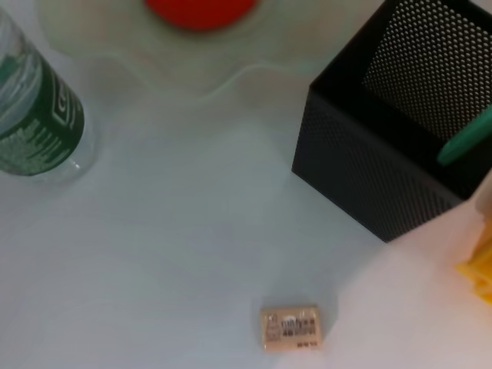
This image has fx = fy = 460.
Question: Scanning the picture right to left like Arabic text, which would you reach first, the bottle seen at x=47, y=134 or the tan eraser?
Answer: the tan eraser

Question: If the photo were rotated 360 degrees, which side would the pen holder seen at x=409, y=82 end up on, left or right?
Answer: right

Question: If someone viewed this photo upside down, would the bottle seen at x=47, y=134 look lower than the tan eraser to them?
Answer: yes

Question: If you traced a finger across the picture starting from its left side, would it hit the tan eraser after the bottle seen at x=47, y=134?
Answer: yes

